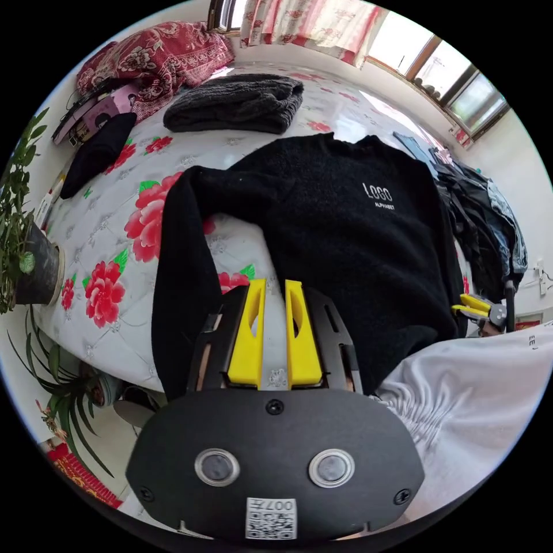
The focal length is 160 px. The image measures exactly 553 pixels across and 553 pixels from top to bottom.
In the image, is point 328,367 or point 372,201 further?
point 372,201

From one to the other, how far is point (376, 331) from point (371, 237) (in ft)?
0.617

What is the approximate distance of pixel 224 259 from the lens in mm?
271

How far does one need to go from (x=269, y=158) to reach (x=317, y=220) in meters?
0.182

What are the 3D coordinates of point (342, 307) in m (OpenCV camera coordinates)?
(0.111, 0.047, 0.266)

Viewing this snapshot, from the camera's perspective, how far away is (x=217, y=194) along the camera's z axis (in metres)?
0.249

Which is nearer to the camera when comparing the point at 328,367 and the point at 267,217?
the point at 328,367

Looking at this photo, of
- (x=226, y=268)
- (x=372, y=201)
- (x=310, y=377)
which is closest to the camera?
(x=310, y=377)

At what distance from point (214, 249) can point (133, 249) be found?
18.3cm

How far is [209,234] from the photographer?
0.901 feet

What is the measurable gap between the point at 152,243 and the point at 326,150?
473mm

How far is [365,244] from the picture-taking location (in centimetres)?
28.8

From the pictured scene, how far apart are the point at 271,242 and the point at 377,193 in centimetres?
32.6

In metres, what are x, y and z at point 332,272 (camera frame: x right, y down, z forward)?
(0.095, -0.014, 0.272)

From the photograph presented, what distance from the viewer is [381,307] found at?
279mm

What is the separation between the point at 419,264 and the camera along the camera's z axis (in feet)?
0.988

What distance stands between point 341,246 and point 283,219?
0.117m

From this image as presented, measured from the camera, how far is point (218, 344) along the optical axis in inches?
2.86

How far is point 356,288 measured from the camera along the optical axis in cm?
27.5

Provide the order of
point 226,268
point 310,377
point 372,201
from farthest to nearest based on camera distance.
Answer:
1. point 372,201
2. point 226,268
3. point 310,377

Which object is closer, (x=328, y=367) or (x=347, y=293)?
(x=328, y=367)

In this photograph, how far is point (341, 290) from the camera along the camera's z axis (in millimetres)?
271

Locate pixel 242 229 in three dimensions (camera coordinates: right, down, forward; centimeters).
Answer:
(-6.5, -9.4, 28.6)
